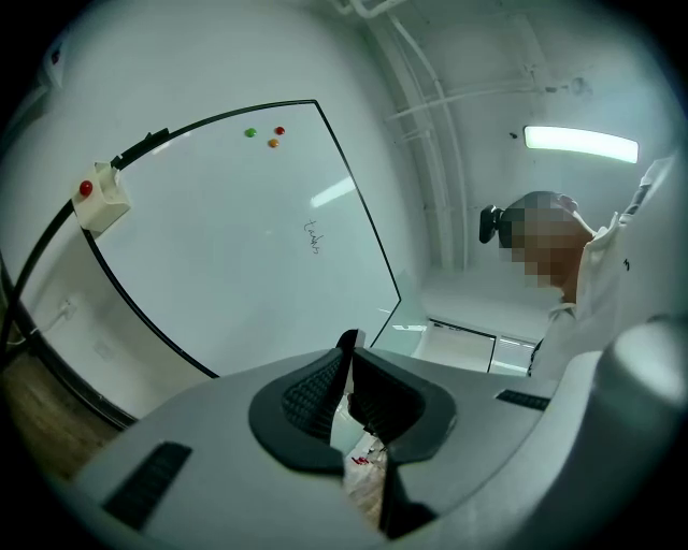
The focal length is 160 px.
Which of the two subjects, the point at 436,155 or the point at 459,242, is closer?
the point at 436,155

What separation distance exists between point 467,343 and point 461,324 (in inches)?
18.83

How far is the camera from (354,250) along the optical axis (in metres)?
0.721

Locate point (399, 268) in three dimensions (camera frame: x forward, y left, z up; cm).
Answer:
(184.1, -62.9, 5.4)

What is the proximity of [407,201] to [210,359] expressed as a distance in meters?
2.219

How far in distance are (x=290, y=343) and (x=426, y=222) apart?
8.542ft

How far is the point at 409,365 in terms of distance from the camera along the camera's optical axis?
0.074 metres

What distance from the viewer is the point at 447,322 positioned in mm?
2060

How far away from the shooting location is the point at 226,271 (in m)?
0.388

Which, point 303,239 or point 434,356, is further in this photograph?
point 434,356

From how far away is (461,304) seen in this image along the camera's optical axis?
2092 mm

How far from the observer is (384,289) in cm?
91.6

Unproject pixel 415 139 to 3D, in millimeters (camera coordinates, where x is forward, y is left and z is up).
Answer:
(1689, -925, 1773)

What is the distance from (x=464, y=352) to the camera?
2035 millimetres

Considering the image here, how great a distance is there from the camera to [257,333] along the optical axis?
45.7cm

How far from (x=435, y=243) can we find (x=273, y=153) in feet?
8.952

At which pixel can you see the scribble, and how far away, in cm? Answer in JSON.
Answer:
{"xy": [312, 236], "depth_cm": 57.0}

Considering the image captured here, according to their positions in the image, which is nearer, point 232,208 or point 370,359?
point 370,359
